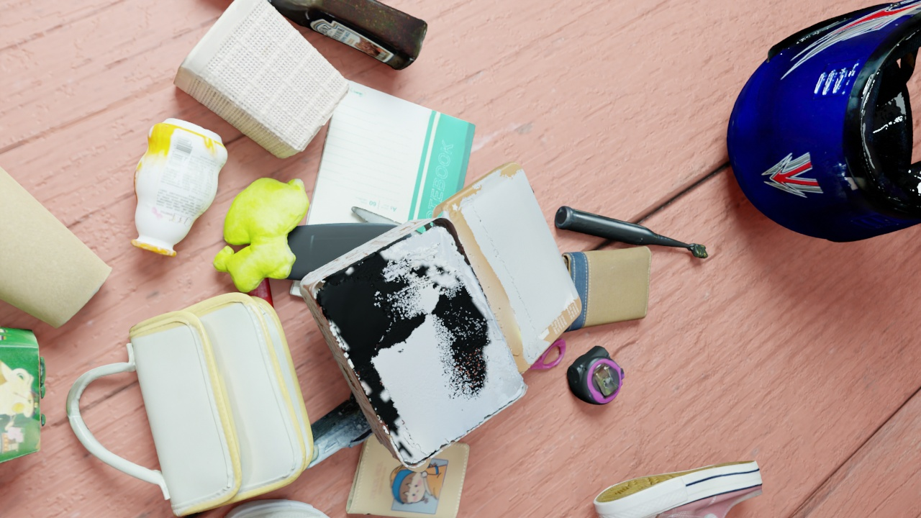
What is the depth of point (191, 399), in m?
0.505
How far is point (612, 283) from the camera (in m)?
0.722
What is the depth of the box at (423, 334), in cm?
59.7
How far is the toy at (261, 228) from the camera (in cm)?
57.4
